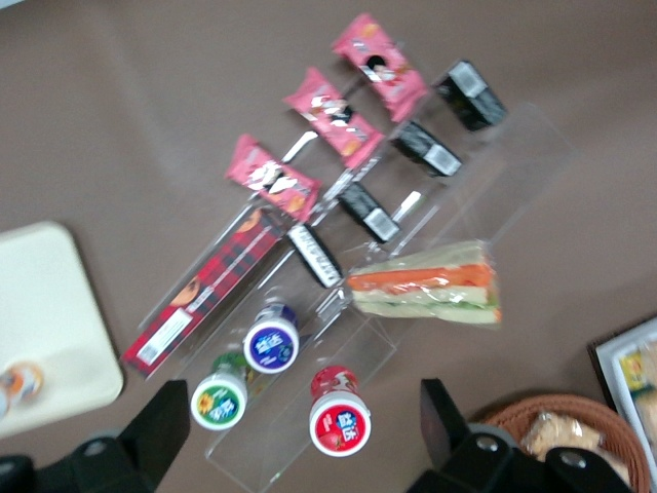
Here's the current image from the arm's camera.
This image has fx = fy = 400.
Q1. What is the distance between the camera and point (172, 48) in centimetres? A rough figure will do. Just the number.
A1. 53

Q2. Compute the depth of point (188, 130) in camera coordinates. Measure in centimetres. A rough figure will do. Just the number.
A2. 54

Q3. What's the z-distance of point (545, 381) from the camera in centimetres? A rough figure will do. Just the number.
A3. 61

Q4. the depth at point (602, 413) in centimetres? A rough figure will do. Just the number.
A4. 56

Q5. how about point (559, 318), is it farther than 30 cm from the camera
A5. Yes

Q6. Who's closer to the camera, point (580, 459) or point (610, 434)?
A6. point (580, 459)

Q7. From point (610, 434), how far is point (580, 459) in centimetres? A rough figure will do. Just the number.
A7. 65

